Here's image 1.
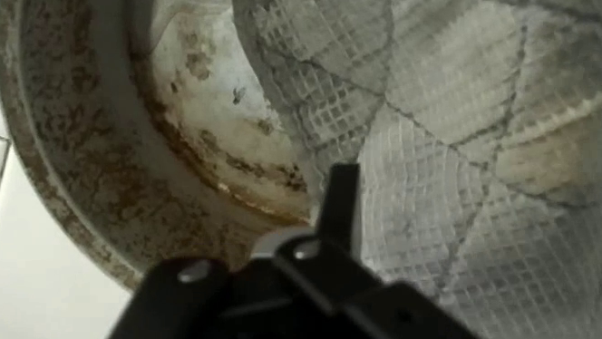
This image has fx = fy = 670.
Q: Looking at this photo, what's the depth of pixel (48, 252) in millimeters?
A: around 295 mm
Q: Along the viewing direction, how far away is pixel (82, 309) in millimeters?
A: around 304 mm
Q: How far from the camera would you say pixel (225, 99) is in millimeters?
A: around 245 mm
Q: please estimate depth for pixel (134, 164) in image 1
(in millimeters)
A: around 246 mm
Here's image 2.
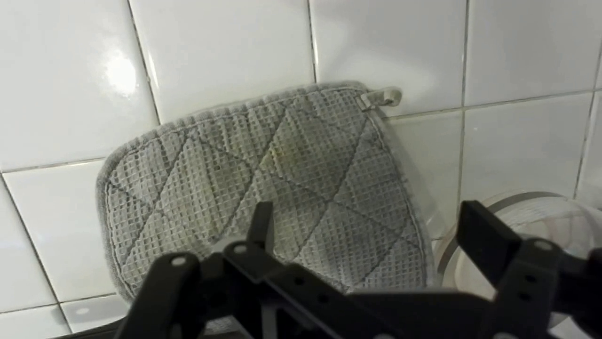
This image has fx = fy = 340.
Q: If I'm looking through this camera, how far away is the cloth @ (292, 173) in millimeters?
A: around 206 mm
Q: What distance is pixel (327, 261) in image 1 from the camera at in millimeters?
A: around 117 mm
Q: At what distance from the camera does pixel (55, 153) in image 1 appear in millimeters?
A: around 224 mm
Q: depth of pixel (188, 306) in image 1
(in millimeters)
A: around 108 mm
